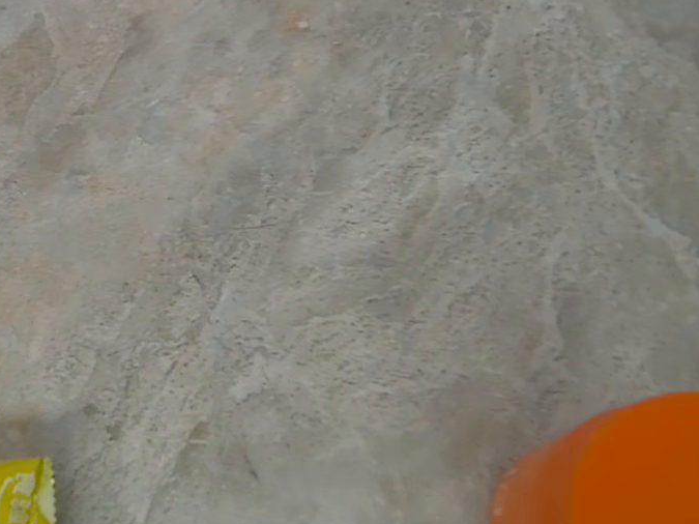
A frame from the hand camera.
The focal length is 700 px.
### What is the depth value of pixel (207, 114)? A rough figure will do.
roughly 308 mm

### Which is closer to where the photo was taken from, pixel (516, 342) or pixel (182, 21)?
pixel (516, 342)

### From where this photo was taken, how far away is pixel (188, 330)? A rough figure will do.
roughly 279 mm

